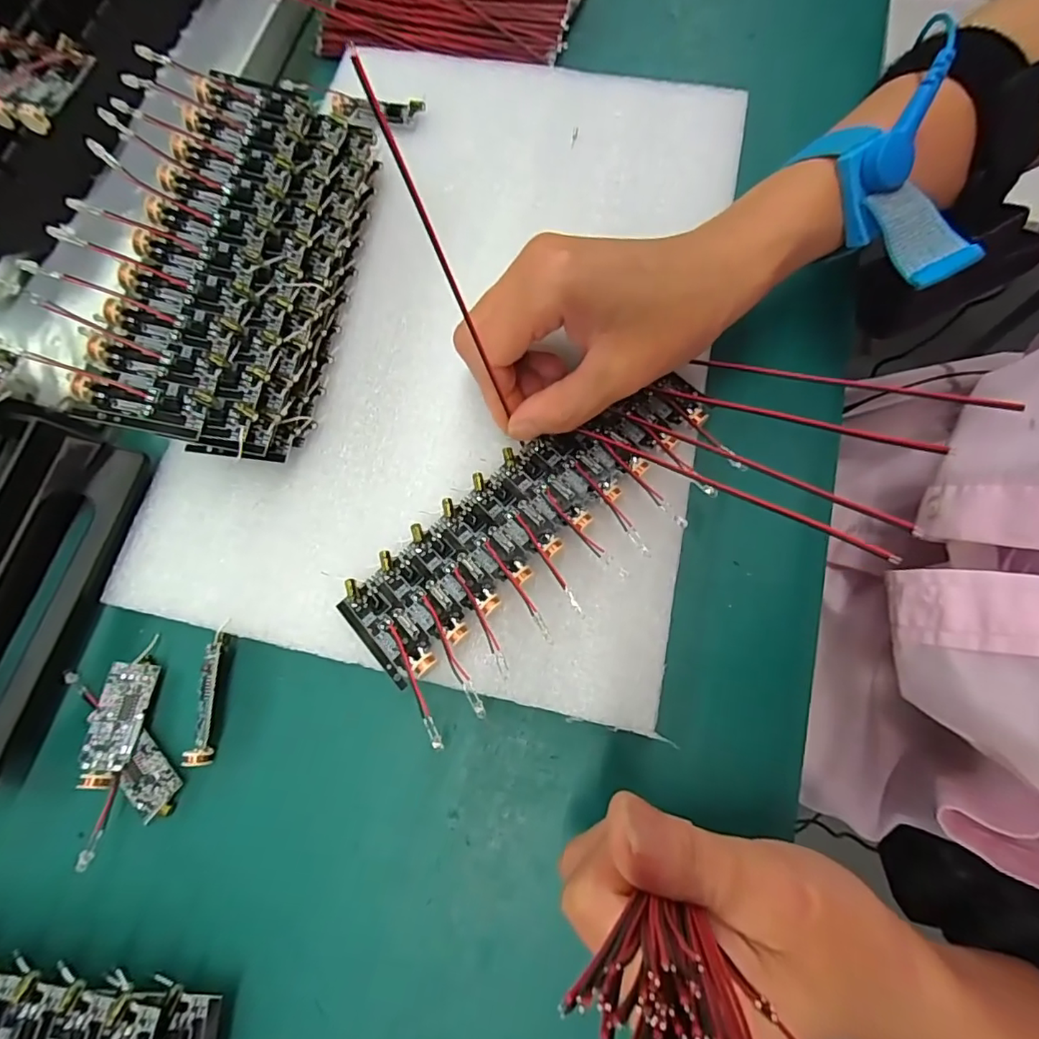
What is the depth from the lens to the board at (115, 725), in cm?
19.9
